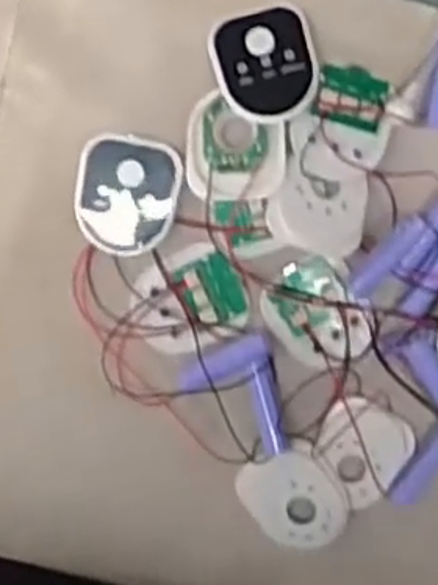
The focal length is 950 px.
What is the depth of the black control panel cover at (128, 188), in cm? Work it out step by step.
Edges: (128, 135), (128, 257)
Physical size ~ 6.1 cm
Size in pixels = 257 - 135 = 122 px
Depth = focal length * physical size / size in pixels = 950 * 6.1 / 122 = 47.5 cm
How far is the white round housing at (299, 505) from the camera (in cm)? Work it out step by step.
Edges: (264, 460), (327, 544)
Physical size ~ 5.5 cm
Size in pixels = sqrt((327 - 264)**2 + (544 - 460)**2) = 105 px
Depth = focal length * physical size / size in pixels = 950 * 5.5 / 105 = 49.8 cm
